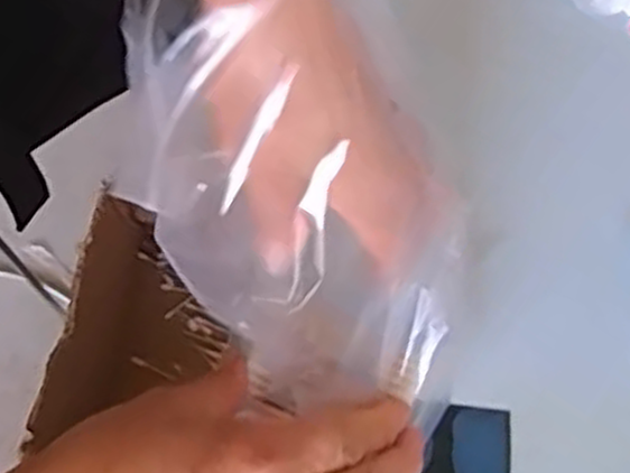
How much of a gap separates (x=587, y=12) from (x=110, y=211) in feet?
1.758

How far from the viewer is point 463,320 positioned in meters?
0.400

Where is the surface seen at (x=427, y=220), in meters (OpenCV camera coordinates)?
(0.042, -0.006, 0.324)

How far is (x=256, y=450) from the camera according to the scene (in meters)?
0.303

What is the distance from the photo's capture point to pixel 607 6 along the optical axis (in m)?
0.465

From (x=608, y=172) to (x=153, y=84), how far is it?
260 mm

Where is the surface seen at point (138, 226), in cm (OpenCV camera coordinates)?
(-17.3, -1.0, 86.3)

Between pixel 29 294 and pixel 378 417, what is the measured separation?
631 millimetres

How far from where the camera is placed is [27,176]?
462mm

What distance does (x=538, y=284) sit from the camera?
405mm

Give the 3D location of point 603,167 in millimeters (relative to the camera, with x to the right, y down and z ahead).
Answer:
(147, -35, 434)

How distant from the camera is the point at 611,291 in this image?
401 mm

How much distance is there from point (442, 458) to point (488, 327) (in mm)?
62

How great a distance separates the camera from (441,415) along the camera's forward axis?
388 millimetres

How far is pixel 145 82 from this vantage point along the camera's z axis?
0.263 m

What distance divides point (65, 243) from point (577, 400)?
2.084ft

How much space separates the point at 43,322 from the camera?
892 millimetres
